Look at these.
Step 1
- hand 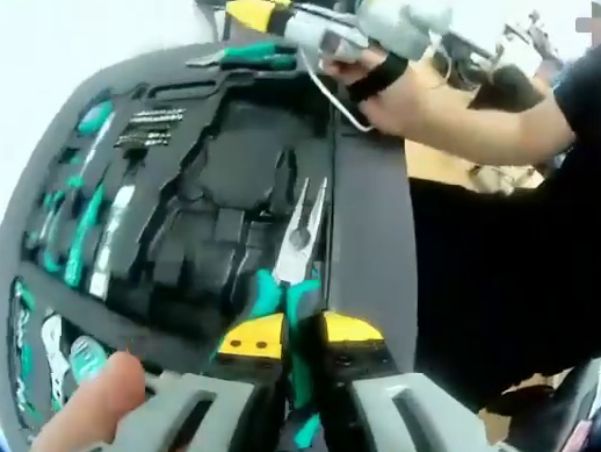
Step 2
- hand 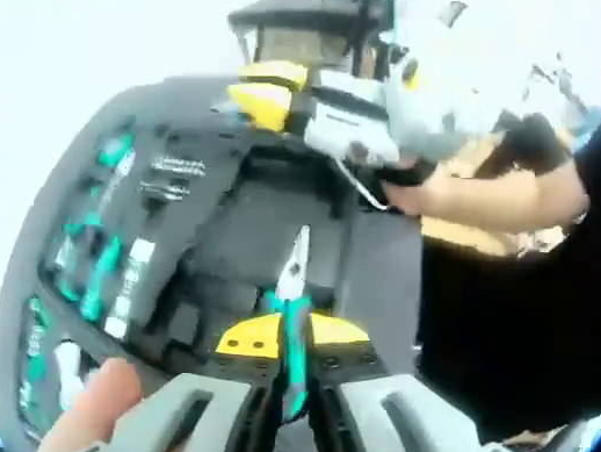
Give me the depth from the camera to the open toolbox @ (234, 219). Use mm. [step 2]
That's 222 millimetres.
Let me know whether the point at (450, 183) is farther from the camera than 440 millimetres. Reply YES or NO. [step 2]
NO
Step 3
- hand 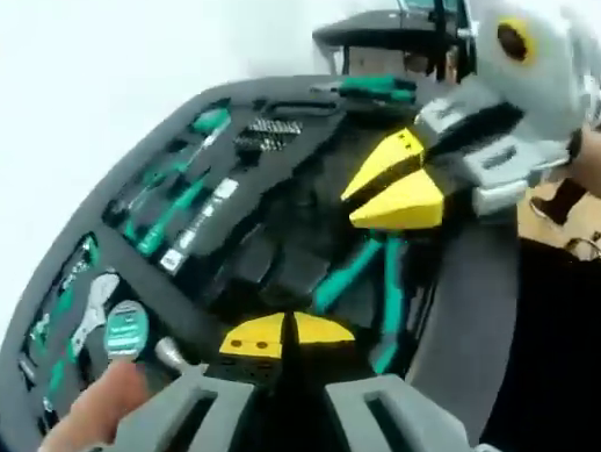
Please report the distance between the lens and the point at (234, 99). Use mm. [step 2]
I'd say 165 millimetres.
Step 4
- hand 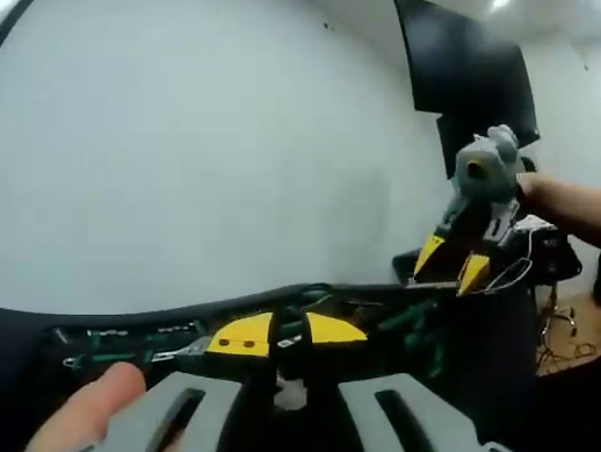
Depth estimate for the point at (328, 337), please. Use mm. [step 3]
About 87 millimetres.
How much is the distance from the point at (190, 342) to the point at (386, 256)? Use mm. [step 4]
About 1180 millimetres apart.
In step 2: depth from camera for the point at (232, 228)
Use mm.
The depth is 217 millimetres.
